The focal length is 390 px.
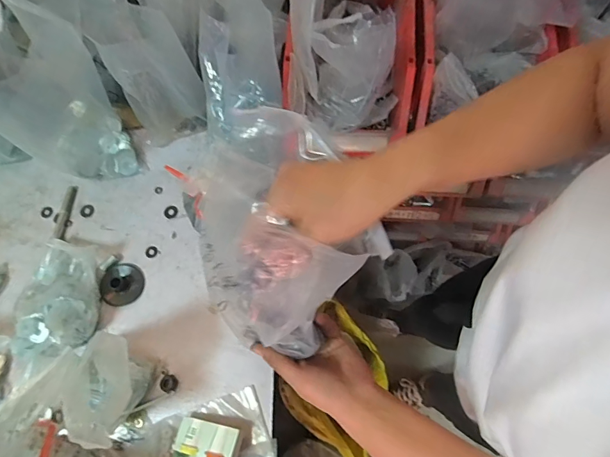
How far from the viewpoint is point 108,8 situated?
624mm

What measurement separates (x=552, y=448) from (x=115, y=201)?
0.752 metres

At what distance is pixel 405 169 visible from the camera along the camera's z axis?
11.66 inches

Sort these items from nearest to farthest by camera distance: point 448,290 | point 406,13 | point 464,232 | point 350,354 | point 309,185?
1. point 309,185
2. point 350,354
3. point 406,13
4. point 448,290
5. point 464,232

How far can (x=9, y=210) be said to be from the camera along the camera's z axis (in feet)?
2.488

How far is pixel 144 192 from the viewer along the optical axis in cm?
74.7

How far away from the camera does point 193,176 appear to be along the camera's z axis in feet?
1.780

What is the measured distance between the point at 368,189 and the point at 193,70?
484mm

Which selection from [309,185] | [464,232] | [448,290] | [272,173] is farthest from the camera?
[464,232]

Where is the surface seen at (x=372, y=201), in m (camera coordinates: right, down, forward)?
(0.053, -0.021, 0.306)

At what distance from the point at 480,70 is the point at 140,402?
802 mm

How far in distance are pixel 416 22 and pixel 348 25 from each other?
113mm

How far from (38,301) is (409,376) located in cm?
119.3

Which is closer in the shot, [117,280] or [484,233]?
[117,280]

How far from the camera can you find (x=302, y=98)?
62.0 centimetres

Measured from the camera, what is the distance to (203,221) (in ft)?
1.805

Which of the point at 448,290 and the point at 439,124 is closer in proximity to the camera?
the point at 439,124

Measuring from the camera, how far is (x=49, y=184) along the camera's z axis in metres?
0.763

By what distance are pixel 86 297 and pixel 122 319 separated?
71mm

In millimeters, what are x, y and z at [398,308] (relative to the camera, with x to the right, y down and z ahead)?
(334, 288, 1387)

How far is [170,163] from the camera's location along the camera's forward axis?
75.8 cm

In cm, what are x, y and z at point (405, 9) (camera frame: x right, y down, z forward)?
(17.3, -37.6, 66.3)
